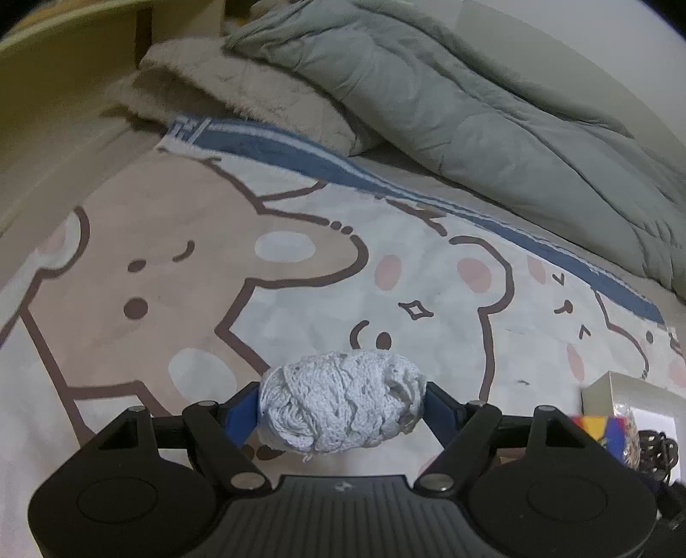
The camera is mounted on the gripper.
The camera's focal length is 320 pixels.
The photo places the point at (404, 186) at a depth of 49.6cm.
From the viewpoint of this photo, the point at (380, 432) is 13.2cm away.
The z-distance from the camera to the point at (303, 101) is 41.0cm.
The photo places the point at (297, 380) at a depth of 13.5cm.
Of the pair the point at (398, 416) and the point at (287, 98), the one farther out is the point at (287, 98).
The range from the camera to the point at (381, 195) is 39.3cm.
